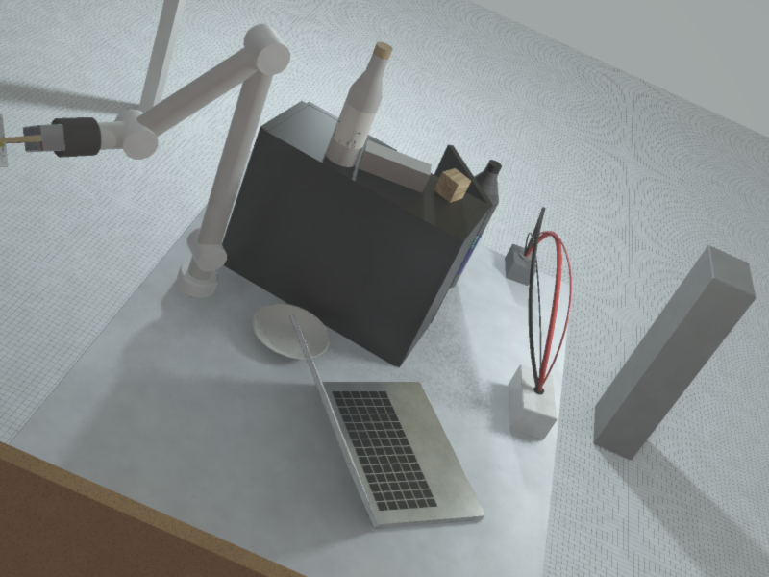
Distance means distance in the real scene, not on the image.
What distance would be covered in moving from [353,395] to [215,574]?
73.5 centimetres

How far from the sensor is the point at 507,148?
4549 millimetres

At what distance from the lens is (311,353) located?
177.2 cm

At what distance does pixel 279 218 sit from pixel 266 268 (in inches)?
4.68

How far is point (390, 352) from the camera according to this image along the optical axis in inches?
72.39

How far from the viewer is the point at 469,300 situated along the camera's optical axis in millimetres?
2124

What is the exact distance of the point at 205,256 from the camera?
1734 millimetres

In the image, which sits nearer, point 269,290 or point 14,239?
point 269,290

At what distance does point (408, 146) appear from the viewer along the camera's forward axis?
4187 millimetres

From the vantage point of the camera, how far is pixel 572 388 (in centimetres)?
323.0

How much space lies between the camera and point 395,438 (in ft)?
5.509

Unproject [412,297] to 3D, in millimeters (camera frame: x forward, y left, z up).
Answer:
(1762, -53, -17)

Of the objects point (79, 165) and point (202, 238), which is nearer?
point (202, 238)

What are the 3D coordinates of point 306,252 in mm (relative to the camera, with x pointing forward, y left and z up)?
(1809, 150, 69)

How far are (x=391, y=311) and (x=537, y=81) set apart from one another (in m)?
3.916

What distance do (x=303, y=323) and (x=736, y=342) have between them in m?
2.618

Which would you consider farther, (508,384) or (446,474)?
(508,384)
